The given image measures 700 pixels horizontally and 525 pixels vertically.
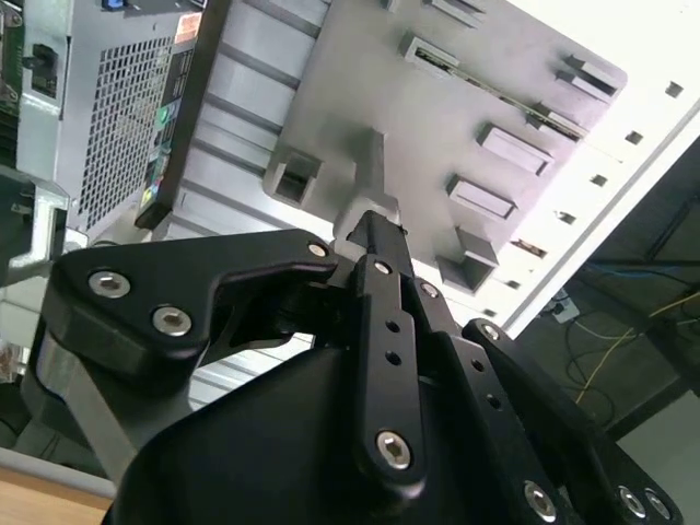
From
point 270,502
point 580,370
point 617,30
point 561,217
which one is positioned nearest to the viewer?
point 270,502

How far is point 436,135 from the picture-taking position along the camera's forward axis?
33.9cm

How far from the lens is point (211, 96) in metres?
0.339

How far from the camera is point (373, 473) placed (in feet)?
0.197

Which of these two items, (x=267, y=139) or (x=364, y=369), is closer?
(x=364, y=369)

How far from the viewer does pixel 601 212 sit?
0.379 meters

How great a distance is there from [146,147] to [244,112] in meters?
0.084

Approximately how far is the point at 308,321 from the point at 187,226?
12.69 inches

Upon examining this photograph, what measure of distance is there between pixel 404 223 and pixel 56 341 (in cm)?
32.7

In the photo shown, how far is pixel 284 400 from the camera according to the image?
0.074 meters

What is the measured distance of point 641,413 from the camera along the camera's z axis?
1.717m

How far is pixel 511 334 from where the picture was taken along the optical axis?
45.0cm

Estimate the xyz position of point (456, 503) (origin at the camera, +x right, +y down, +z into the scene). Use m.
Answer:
(0.017, 0.039, 0.069)

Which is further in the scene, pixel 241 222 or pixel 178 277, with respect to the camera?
pixel 241 222

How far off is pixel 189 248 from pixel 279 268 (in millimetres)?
21

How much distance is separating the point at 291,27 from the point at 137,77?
0.404 ft

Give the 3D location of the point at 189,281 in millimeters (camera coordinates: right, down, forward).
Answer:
(-31, 4, 84)

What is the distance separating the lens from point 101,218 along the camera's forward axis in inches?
10.62

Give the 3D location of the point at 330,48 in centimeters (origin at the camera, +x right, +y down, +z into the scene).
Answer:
(-1.3, -15.2, 31.2)

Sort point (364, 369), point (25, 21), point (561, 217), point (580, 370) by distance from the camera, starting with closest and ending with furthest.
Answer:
1. point (364, 369)
2. point (25, 21)
3. point (561, 217)
4. point (580, 370)

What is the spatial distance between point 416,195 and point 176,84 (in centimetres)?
20.1

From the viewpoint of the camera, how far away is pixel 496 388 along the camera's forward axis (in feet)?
0.298

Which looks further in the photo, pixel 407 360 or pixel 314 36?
pixel 314 36
